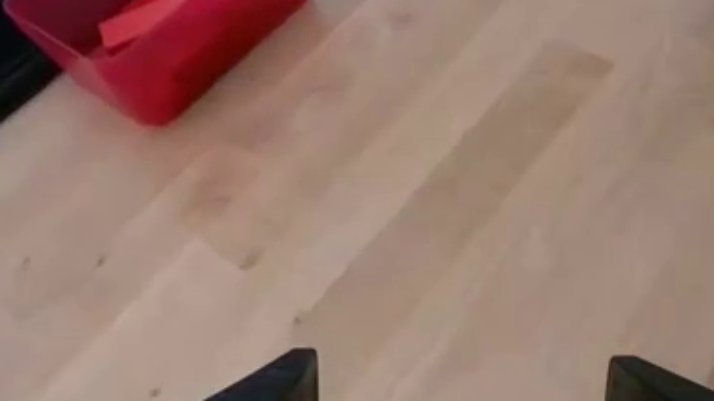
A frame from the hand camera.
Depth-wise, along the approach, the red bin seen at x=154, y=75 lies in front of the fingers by 0.323 m.
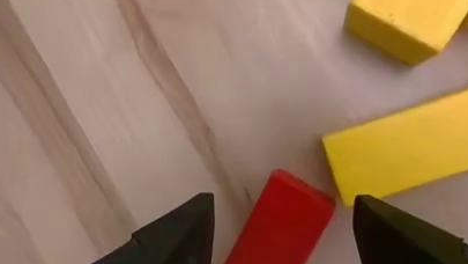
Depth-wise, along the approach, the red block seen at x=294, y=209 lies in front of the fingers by 0.016 m.
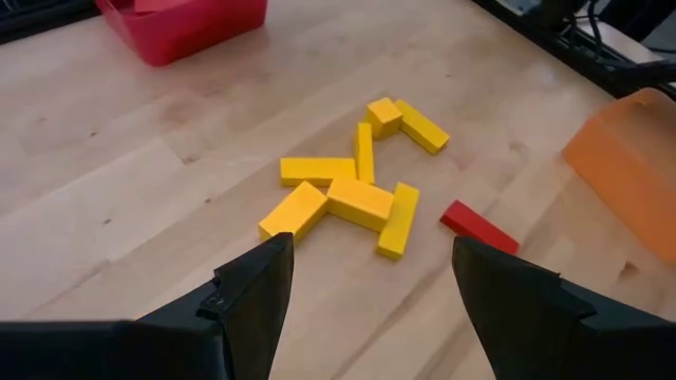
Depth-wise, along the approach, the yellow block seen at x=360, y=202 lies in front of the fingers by 0.196 m.
